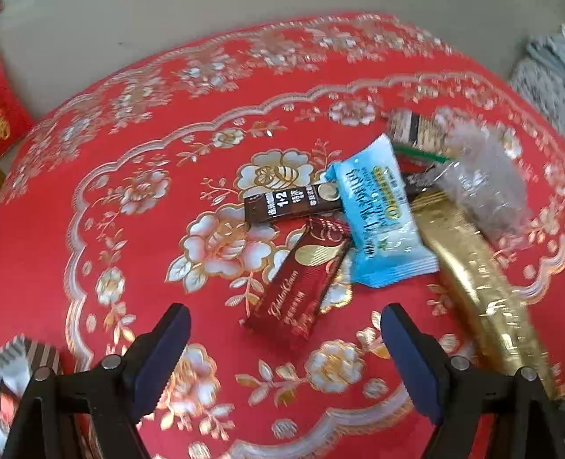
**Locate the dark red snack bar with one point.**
298,281

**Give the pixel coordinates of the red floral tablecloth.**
133,261

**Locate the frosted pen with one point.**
Frosted pen not found.

